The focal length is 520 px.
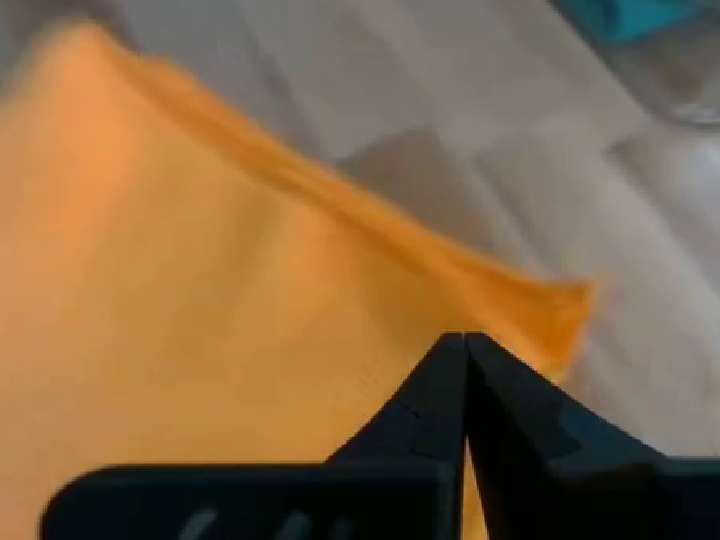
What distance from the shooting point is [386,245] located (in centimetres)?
17.6

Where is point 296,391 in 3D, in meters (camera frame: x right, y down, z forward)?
(-0.019, 0.037, 0.161)

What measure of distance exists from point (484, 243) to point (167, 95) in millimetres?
130

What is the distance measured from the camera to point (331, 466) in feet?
0.119

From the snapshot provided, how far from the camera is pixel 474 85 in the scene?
203 millimetres

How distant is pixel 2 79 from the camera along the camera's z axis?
0.678ft

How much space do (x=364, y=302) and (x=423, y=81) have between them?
9.5 centimetres

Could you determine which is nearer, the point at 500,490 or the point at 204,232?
the point at 500,490

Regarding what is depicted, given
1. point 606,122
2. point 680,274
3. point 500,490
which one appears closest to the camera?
point 500,490

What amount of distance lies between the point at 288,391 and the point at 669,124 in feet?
0.577

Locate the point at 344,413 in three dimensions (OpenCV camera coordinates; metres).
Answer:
(-0.004, 0.043, 0.158)

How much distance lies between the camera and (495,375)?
8.2 centimetres

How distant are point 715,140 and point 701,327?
8.0cm

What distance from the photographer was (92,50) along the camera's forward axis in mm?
211

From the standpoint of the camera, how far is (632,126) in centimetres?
19.5

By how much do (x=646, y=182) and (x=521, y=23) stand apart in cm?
8.8

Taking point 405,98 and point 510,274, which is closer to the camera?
point 510,274

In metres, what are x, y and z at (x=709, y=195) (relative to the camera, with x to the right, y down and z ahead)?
(0.132, -0.028, 0.183)

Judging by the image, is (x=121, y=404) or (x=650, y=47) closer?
(x=121, y=404)

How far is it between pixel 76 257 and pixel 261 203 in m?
0.061

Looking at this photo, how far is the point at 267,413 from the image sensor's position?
0.522 ft

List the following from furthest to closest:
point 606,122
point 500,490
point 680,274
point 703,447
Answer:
point 606,122 → point 680,274 → point 703,447 → point 500,490

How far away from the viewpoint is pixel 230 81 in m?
0.205
